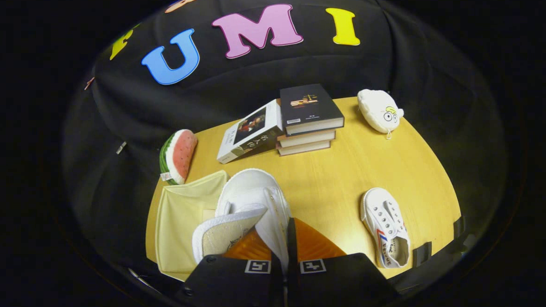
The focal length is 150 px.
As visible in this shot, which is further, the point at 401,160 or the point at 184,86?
the point at 184,86

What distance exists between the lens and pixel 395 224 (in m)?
0.197

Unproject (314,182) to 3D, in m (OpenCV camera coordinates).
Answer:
(0.111, 0.088, 0.391)

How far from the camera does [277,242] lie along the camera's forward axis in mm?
90

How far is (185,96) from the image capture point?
621mm

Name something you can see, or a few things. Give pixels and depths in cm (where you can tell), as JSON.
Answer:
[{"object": "white book", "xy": [248, 137], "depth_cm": 44.9}, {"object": "wooden table", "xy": [338, 181], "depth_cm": 36.9}, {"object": "watermelon-slice plush", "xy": [179, 156], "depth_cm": 51.2}, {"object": "white canvas shoe", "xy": [256, 204]}, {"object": "white round plush", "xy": [379, 110], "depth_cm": 38.5}, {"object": "pale yellow storage box", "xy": [181, 214], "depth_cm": 31.7}]

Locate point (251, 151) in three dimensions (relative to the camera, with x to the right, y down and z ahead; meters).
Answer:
(-0.078, -0.009, 0.539)

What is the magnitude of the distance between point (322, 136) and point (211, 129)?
0.568m

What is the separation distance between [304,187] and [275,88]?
0.542 metres

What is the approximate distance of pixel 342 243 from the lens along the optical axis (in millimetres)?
255

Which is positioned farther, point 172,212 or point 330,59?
point 330,59

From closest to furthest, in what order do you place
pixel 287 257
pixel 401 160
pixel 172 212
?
1. pixel 287 257
2. pixel 172 212
3. pixel 401 160

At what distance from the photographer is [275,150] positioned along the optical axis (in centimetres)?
51.0

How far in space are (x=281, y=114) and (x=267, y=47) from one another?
0.398 m

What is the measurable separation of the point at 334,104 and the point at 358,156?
19.4 centimetres

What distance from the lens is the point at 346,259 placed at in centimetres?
5.6

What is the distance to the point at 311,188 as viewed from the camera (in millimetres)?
381

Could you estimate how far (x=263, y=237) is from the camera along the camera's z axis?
0.096 meters
